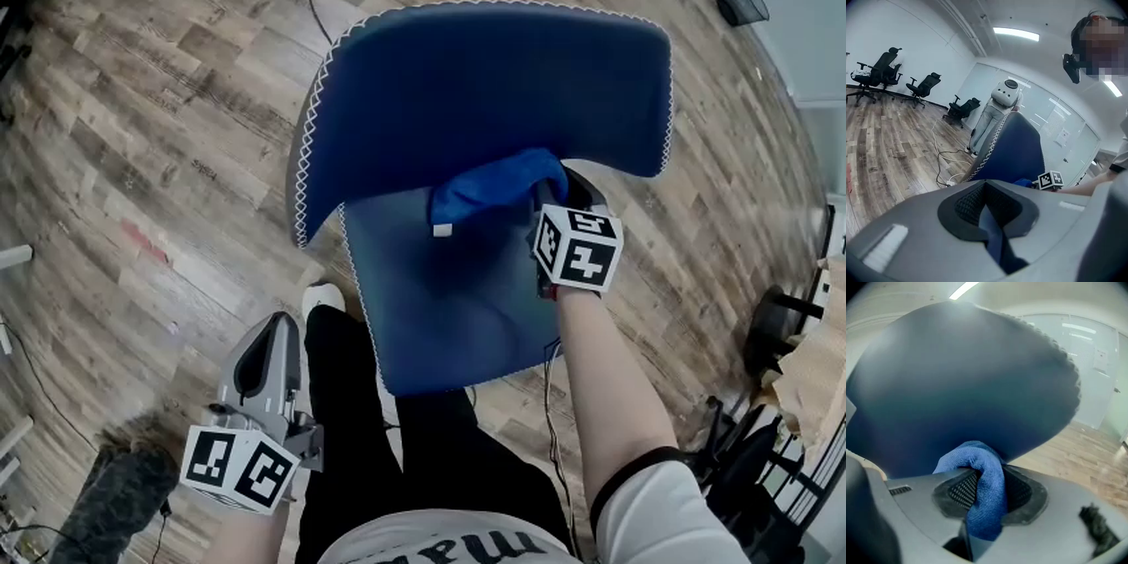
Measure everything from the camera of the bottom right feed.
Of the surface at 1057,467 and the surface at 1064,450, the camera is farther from the surface at 1064,450.
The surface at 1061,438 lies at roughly ninety-one centimetres from the camera.
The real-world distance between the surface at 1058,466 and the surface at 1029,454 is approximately thirty-two centimetres.
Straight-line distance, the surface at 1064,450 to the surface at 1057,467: thirty-two centimetres.
